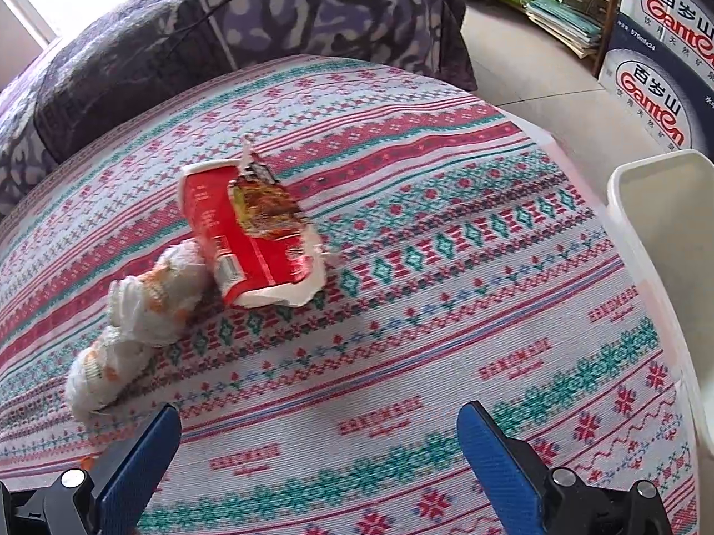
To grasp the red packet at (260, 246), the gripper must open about 5.0 cm.
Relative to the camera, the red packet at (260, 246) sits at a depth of 15.3 cm.
